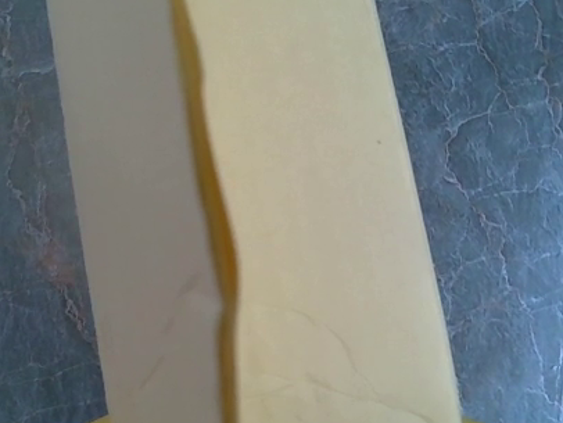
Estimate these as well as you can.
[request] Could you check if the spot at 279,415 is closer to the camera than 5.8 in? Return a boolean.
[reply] True
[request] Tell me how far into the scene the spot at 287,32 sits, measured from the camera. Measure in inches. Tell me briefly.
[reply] Roughly 2.7 in from the viewpoint.
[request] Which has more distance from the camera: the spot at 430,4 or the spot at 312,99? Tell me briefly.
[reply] The spot at 430,4, by depth.
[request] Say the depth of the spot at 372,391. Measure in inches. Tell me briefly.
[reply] Maybe 2.4 in.
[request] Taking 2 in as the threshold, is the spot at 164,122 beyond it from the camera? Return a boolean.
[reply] True
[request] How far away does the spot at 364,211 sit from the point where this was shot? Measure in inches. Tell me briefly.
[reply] 2.6 in.
